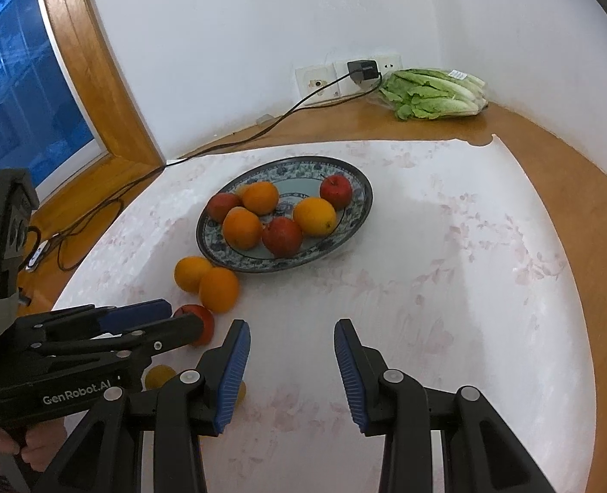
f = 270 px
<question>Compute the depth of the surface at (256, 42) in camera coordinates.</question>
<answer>Depth: 41.1 centimeters.</answer>
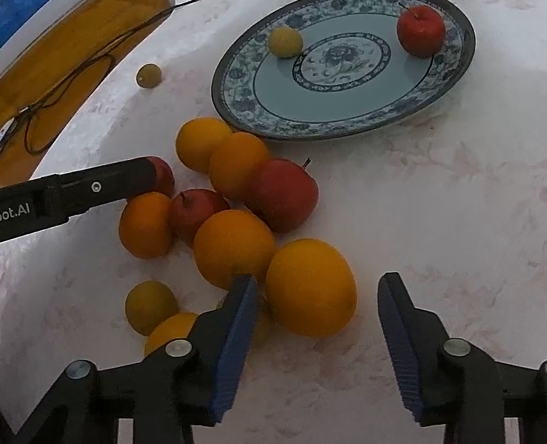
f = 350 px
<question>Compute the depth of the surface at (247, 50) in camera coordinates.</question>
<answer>Depth: 24.4 centimeters.</answer>
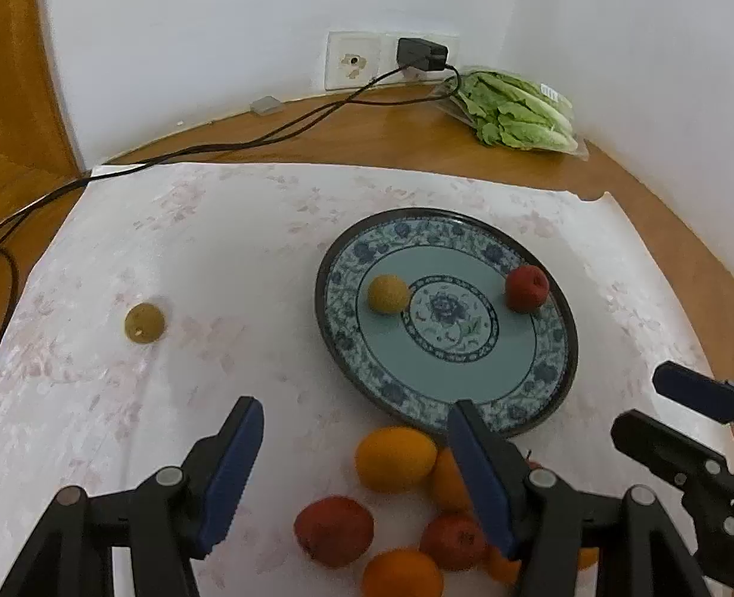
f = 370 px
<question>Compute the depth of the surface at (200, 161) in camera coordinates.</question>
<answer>Depth: 31.8 centimeters.</answer>
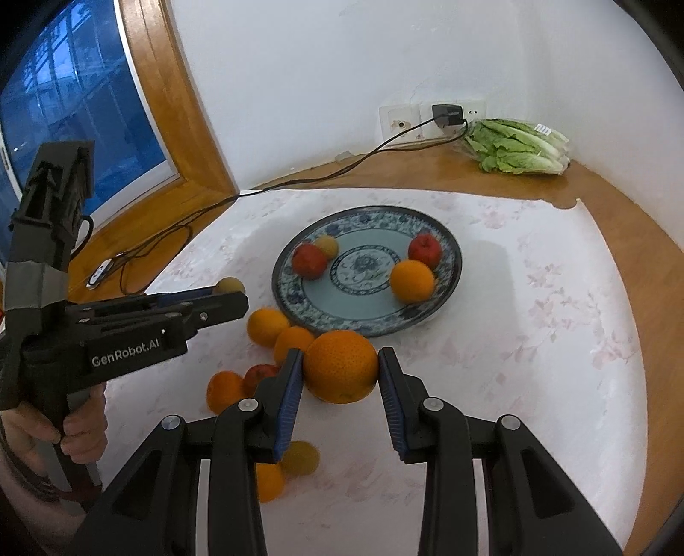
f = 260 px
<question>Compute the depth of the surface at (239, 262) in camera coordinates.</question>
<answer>Depth: 30.9 centimeters.</answer>
